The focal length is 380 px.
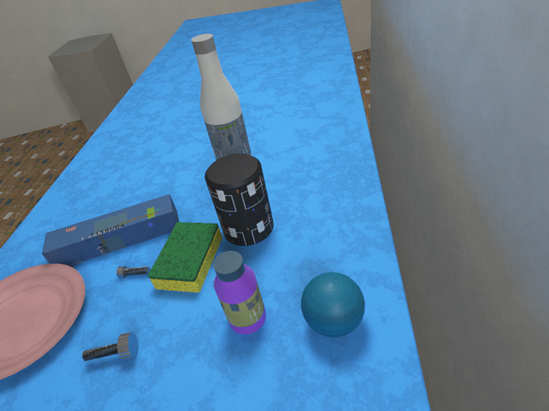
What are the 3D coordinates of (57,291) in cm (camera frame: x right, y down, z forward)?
(-29.2, 11.6, 51.8)

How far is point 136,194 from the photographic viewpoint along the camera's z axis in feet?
2.20

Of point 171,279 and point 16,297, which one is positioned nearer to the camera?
point 171,279

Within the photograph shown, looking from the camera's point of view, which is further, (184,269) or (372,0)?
(372,0)

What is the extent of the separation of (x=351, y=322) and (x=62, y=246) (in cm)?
40.7

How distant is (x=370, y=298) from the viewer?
1.451 ft

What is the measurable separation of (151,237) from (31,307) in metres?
0.17

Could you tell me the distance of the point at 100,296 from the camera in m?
0.51

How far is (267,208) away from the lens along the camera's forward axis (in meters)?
0.52

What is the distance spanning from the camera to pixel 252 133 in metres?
0.77

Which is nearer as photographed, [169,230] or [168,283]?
[168,283]

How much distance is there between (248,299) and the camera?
0.40 meters

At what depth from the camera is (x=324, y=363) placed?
0.39 metres

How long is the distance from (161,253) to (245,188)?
14.7 cm

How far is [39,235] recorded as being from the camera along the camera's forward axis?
0.63 metres

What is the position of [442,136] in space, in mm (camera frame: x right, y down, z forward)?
(283, -116, 650)

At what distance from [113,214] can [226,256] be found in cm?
26.8
